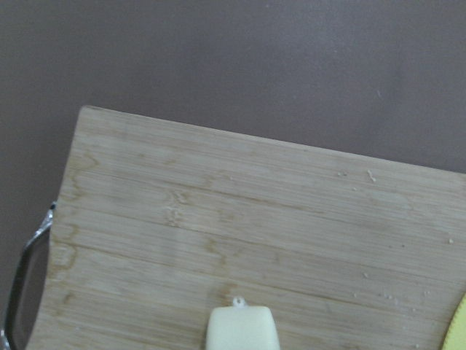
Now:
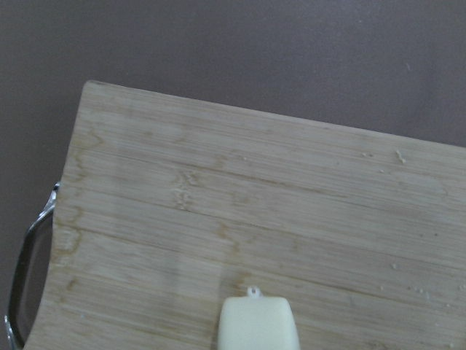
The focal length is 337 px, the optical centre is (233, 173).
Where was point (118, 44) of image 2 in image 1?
[111, 70]
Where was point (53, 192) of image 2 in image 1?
[50, 211]
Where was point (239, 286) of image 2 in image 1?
[225, 296]
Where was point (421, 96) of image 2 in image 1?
[389, 121]
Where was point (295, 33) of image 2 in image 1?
[276, 62]
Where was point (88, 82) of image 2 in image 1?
[84, 107]
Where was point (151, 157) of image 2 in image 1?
[144, 177]
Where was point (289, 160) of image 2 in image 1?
[271, 180]
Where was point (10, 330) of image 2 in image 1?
[7, 344]
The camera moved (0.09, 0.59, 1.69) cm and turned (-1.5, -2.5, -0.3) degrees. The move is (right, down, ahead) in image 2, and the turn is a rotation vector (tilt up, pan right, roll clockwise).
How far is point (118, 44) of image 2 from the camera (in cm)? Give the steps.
In image 1: (111, 70)
Lens distortion: small
With the camera's turn undone = (111, 70) rotated by (1.5, 2.5, 0.3) degrees = (127, 61)
Disparity in y = 61 − 44 = 17 px
Pixels from centre = 61 − 173 = -112 px
Depth = (focal length × move down − pixels from centre × move ahead) ÷ disparity = (337 × 0.59 − (-112) × 1.69) ÷ 17 = (198.83 − (-189.28)) ÷ 17 = 388.11 ÷ 17 = 22.8 cm
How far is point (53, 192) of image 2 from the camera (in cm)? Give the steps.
In image 1: (50, 211)
Lens distortion: small
With the camera's turn undone = (50, 211) rotated by (1.5, 2.5, 0.3) degrees = (69, 200)
Disparity in x = 69 − 53 = 16 px
Pixels from centre = 69 − 233 = -164 px
Depth = (focal length × move right − pixels from centre × move ahead) ÷ disparity = (337 × 0.09 − (-164) × 1.69) ÷ 16 = (30.33 − (-277.16)) ÷ 16 = 307.49 ÷ 16 = 19.2 cm
